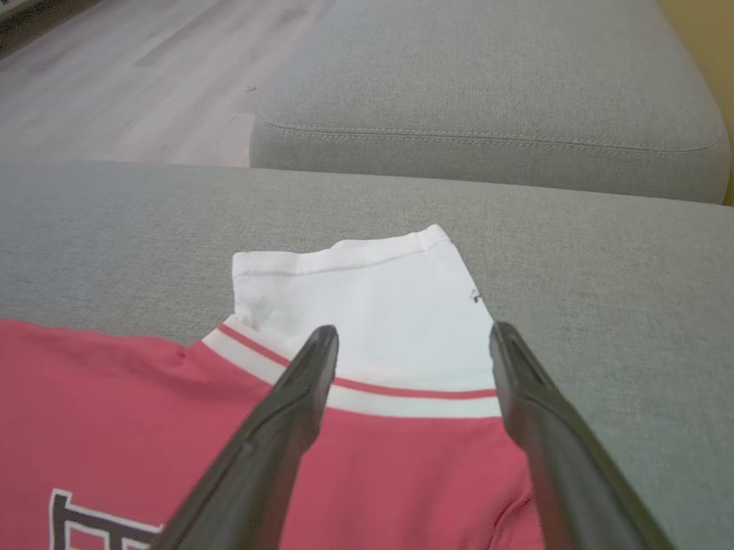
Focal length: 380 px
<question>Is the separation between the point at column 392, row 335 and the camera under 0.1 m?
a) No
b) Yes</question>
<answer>a)</answer>
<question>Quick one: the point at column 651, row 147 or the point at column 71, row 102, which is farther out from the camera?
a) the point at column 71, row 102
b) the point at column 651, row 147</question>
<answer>a)</answer>
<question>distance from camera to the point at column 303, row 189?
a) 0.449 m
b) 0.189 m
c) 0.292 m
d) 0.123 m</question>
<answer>c)</answer>
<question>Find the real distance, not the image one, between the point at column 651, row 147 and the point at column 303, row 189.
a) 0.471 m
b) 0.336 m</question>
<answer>b)</answer>
